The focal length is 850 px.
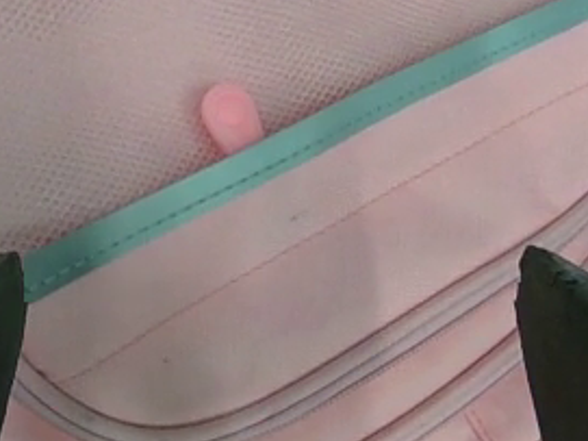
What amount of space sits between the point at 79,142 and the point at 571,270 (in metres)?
0.12

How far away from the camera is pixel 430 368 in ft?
0.78

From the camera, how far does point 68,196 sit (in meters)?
0.19

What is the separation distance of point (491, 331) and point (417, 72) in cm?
7.6

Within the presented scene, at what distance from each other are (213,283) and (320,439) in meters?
0.05

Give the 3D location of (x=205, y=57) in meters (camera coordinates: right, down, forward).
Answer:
(-0.022, -0.041, 0.210)

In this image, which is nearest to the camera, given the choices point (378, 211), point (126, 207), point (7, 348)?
point (7, 348)

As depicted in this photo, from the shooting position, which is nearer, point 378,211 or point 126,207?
point 126,207

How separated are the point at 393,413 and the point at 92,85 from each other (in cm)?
11.8

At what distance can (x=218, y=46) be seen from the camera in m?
0.21

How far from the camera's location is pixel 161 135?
0.20 m

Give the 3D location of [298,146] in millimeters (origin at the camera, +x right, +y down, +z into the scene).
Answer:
(1, -19, 215)

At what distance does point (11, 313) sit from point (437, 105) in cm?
13.5

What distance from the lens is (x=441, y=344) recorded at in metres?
0.24

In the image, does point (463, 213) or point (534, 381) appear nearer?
point (534, 381)

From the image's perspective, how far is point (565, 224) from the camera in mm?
250

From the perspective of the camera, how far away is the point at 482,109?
0.787 ft

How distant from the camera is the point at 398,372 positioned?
233 millimetres

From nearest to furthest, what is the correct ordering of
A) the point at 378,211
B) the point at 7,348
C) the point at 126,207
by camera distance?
the point at 7,348 < the point at 126,207 < the point at 378,211

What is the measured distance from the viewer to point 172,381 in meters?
0.20

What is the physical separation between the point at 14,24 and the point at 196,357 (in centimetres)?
8.8

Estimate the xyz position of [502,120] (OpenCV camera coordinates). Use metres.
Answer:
(0.059, -0.029, 0.242)
